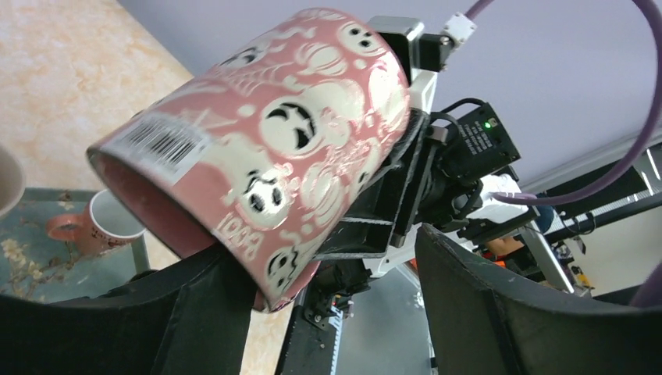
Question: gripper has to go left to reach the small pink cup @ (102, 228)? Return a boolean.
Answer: True

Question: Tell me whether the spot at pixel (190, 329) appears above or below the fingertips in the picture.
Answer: Below

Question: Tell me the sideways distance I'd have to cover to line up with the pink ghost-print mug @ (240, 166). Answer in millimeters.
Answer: 28 millimeters to the left

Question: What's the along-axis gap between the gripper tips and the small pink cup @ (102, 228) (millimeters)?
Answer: 125 millimeters

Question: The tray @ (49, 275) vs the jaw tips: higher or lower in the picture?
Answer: Lower

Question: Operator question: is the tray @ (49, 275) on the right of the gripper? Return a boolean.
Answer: False

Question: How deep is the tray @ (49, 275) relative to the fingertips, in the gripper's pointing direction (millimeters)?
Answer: 92 millimeters

